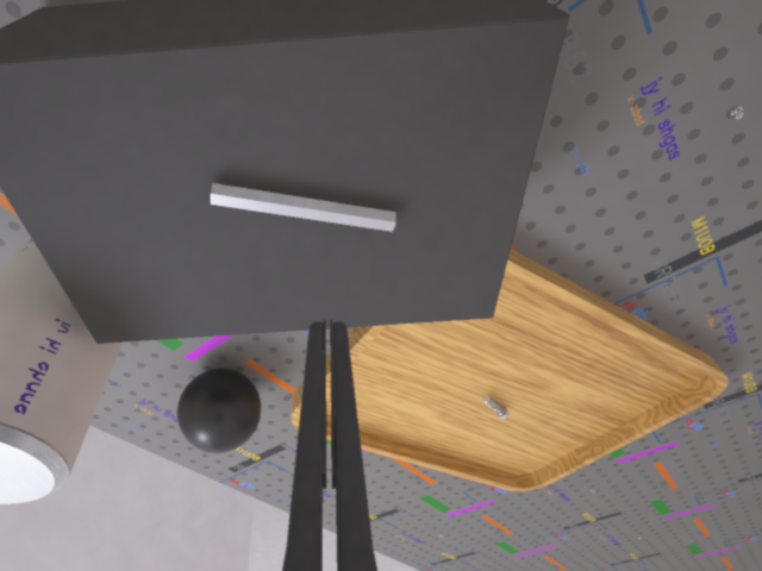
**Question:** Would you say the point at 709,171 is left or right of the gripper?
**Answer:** right

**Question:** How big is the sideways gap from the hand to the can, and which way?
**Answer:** left 4.7 inches

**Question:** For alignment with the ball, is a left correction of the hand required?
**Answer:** yes

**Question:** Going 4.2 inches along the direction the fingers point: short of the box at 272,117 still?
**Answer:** no

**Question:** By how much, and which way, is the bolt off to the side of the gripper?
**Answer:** right 5.2 inches

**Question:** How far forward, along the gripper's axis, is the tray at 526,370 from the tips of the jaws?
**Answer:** 4.6 inches

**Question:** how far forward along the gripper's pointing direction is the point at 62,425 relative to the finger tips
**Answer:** 0.4 inches

